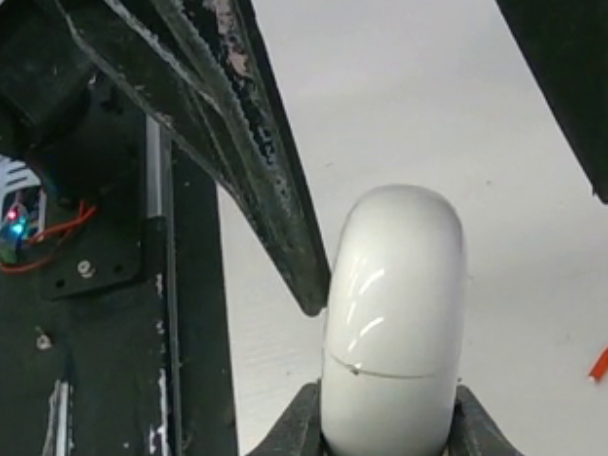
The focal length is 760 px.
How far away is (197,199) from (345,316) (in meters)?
0.44

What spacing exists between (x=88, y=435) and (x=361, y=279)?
1.258 feet

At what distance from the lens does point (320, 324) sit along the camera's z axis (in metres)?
0.45

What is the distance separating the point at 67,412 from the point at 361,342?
39.6 cm

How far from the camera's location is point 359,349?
103 millimetres

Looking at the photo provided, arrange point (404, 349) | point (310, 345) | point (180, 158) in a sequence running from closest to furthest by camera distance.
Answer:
point (404, 349) < point (310, 345) < point (180, 158)

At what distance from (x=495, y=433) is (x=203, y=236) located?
0.42 metres

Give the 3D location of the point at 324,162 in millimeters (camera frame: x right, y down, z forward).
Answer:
(15, -43, 518)

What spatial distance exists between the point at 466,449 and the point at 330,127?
1.451 ft

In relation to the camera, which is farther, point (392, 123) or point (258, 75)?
point (392, 123)

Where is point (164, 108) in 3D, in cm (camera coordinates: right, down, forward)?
(-2.6, -2.2, 15.0)

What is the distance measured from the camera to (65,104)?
18.31 inches

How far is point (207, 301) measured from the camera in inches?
19.13

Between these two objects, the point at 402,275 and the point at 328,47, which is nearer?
the point at 402,275

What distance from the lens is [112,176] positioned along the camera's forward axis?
0.54 metres

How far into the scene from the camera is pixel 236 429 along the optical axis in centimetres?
42.8

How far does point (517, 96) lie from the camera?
1.651ft

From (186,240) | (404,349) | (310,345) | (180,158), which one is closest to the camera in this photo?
(404,349)

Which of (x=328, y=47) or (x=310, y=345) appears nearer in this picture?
(x=310, y=345)

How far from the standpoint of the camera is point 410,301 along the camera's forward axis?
103 mm

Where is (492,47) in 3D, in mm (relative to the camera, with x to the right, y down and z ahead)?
(131, -125, 533)

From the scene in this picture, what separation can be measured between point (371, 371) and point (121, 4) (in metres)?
0.07

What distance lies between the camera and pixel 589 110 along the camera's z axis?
141 mm
